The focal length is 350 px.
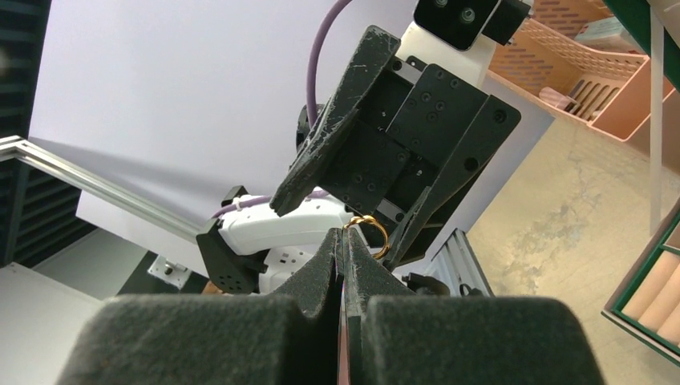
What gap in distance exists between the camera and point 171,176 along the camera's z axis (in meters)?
0.781

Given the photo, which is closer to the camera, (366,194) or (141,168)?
(366,194)

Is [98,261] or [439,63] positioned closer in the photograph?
[439,63]

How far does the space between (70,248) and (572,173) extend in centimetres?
438.2

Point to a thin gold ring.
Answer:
(370, 234)

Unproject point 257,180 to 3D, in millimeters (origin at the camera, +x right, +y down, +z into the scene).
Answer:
(-195, -40, 758)

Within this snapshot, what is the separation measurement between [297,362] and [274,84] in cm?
68.8

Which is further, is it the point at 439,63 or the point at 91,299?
the point at 91,299

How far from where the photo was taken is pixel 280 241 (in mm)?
403

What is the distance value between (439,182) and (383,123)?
0.052 meters

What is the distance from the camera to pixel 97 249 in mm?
3608

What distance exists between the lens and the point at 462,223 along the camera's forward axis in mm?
748

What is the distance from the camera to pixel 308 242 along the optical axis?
394 mm

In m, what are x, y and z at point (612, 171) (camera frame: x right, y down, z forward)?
(0.341, -0.035, 0.442)

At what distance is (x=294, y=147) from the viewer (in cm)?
71.8

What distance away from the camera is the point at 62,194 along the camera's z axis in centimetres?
329.9

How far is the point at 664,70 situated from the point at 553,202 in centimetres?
27.9

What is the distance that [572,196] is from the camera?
48.7 centimetres
